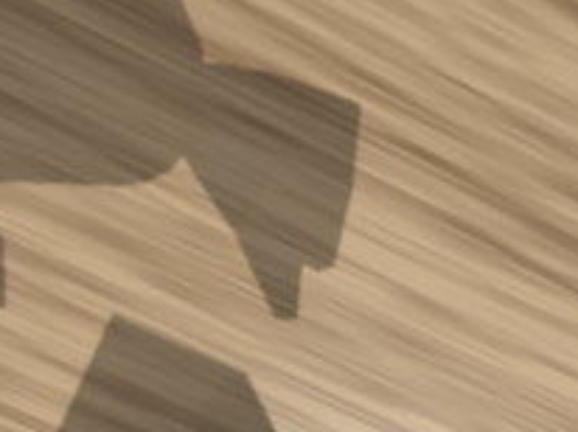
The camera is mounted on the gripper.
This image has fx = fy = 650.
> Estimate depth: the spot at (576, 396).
8.5 in
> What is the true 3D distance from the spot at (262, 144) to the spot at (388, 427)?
3.8 in
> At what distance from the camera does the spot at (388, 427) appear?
8.2 in
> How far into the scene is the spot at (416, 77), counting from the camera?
7.8 in
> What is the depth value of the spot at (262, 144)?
7.6 in
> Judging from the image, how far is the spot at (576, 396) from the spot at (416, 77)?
4.4 in
